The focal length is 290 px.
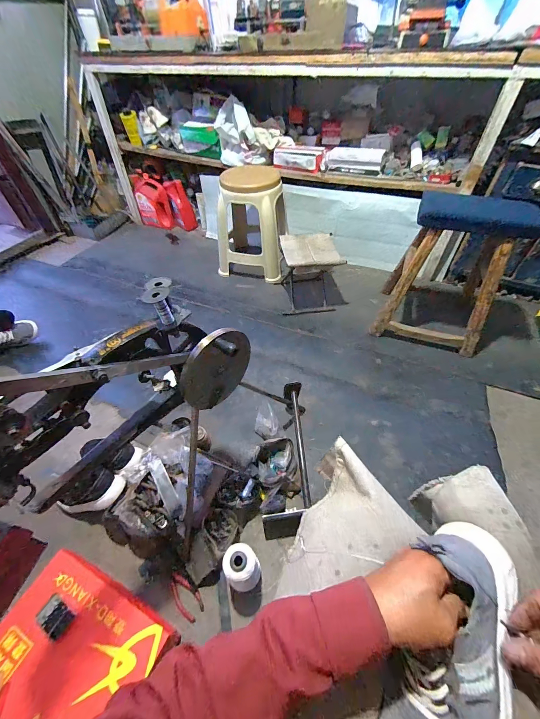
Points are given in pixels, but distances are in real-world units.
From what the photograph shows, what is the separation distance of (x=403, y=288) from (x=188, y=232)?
119.6 centimetres

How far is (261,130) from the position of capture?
1.208m

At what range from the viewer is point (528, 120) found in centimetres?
98.8

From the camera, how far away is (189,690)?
0.232 metres

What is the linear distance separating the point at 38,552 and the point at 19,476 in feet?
1.474

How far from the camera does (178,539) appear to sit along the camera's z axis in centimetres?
65.0

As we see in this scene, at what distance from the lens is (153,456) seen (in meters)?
0.732

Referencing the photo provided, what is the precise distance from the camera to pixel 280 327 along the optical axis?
1157mm

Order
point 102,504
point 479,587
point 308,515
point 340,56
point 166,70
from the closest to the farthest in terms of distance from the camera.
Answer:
point 479,587 < point 308,515 < point 102,504 < point 340,56 < point 166,70

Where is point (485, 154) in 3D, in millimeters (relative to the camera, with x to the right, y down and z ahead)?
(723, -686, 977)

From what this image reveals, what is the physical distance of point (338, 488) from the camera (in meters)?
0.460

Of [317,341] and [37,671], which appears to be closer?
[37,671]

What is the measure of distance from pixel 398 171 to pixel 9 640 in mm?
1717

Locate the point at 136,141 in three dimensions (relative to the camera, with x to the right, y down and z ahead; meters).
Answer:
(-0.626, -1.022, 1.365)

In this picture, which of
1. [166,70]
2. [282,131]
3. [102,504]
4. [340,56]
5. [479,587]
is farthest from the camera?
[282,131]

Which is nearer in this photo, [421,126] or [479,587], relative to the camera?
[479,587]

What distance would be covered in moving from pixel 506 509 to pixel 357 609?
9.76 inches

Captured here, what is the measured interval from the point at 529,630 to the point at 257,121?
1.655 metres

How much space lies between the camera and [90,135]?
56.95 inches

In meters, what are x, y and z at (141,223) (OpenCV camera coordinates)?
(-0.712, -0.752, 1.613)

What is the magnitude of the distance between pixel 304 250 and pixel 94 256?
1067mm

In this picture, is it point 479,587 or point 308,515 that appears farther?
point 308,515

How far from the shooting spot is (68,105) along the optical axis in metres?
1.345
